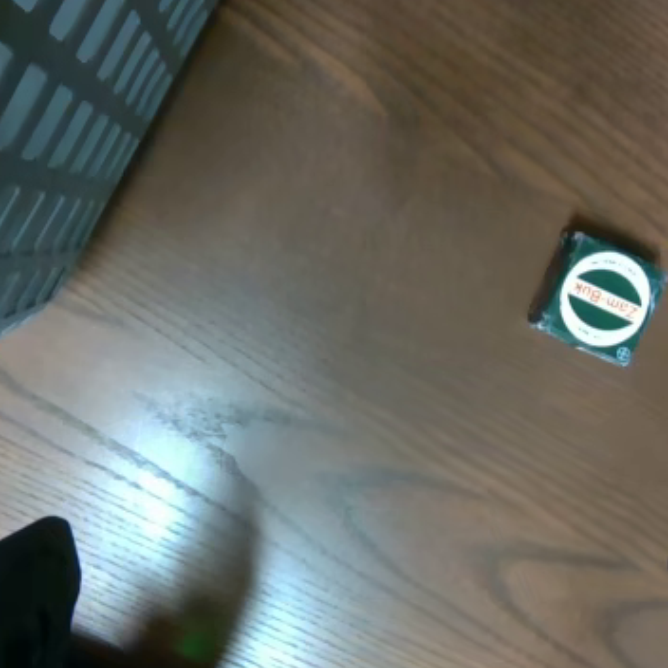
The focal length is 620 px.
- From this photo, how wide is the green packet @ (596, 304) (centimetres)? No need to be exact. Say it as you would aloud.
- Six centimetres
- Checking: how far is the green packet @ (596, 304) from my camera right now (centimetres)? No need to be exact. Say it as you would aloud.
- Thirty-six centimetres
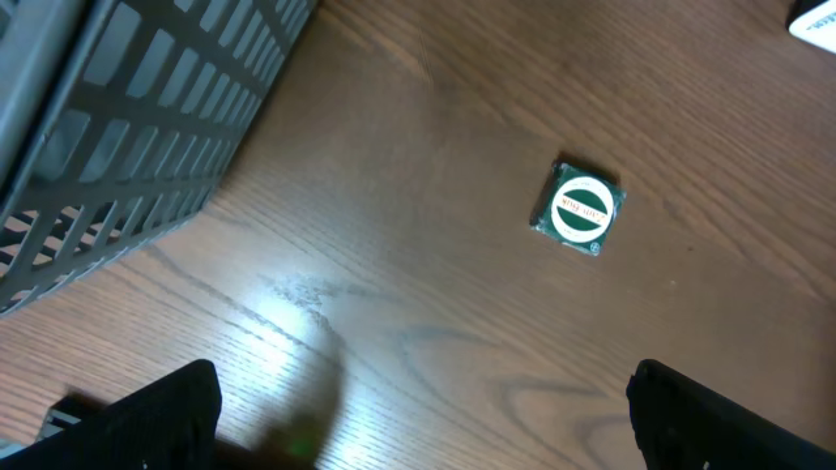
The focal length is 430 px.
- Checking: how far is the green packet from my camera right now (centimetres)? No need to be exact. Say it as you would aloud.
- Thirty-six centimetres
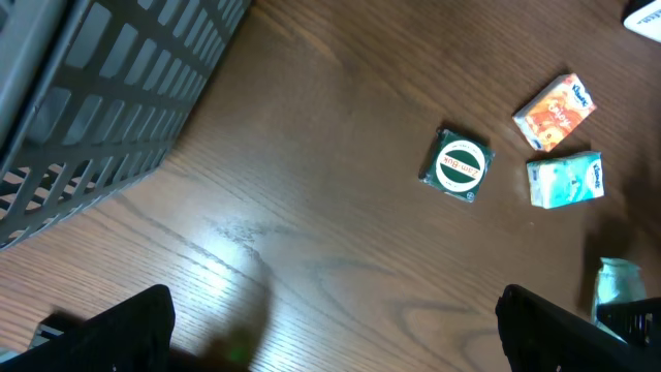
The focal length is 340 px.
- Checking: how far is the green packet @ (455, 169) from my camera right now (centimetres)? No need to be exact. Say it as you would aloud.
- Thirty-six centimetres
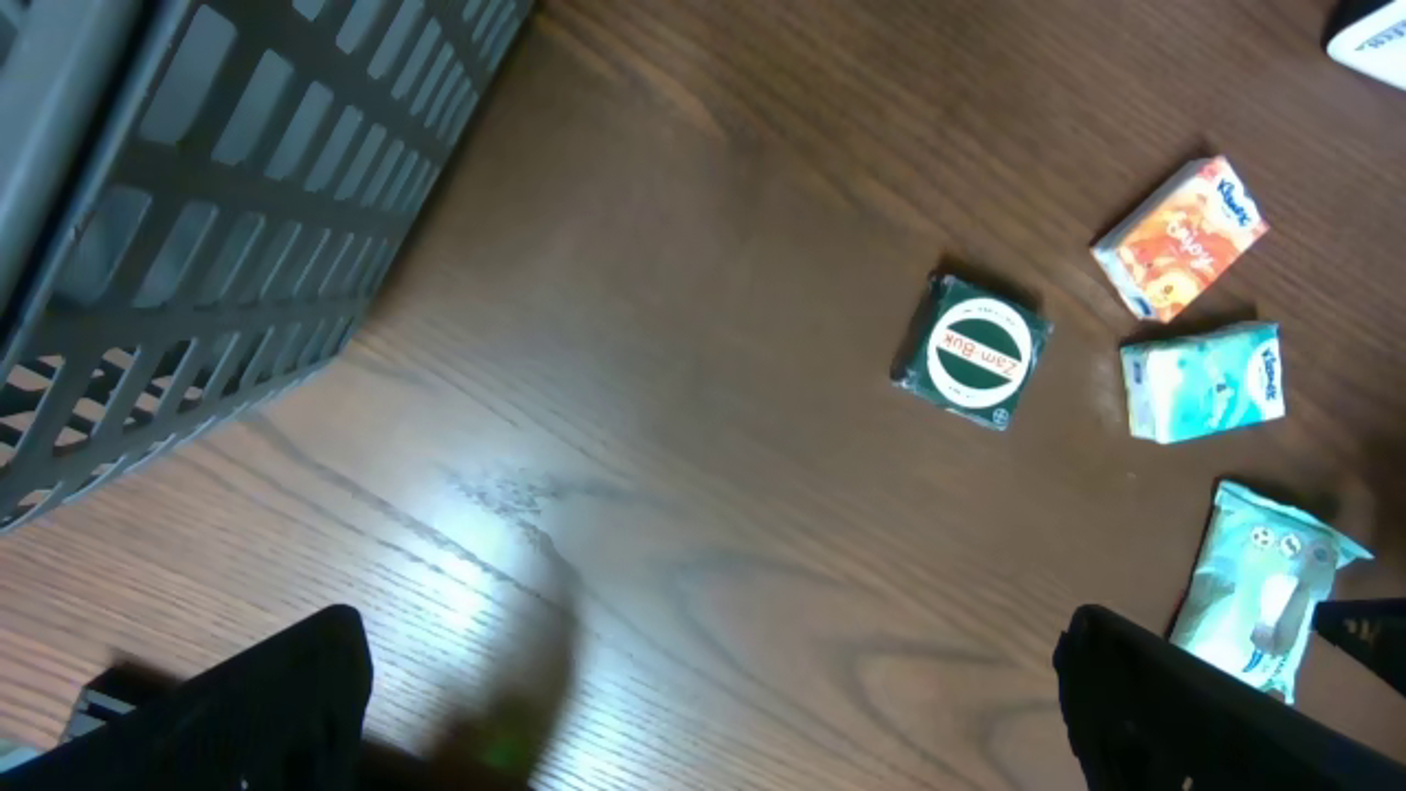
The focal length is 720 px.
- Checking: how far is the green packet @ (974, 354) from my camera right now (centimetres)? No need to be exact. Say it as you would aloud.
- Thirty-six centimetres
